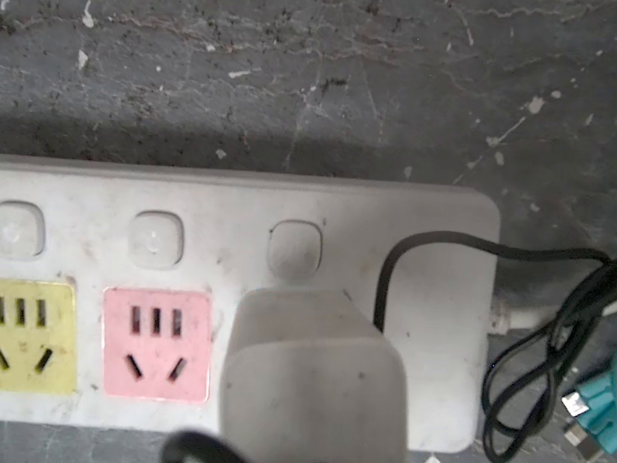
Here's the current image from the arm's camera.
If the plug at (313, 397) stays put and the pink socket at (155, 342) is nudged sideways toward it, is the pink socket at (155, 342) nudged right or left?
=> right
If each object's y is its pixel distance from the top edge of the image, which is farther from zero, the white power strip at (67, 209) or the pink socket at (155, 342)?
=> the pink socket
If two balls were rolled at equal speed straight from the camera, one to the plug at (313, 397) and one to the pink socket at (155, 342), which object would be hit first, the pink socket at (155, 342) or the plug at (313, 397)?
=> the plug
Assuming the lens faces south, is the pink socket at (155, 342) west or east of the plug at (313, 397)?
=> east
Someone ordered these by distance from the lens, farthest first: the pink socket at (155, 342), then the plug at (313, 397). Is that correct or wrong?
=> correct
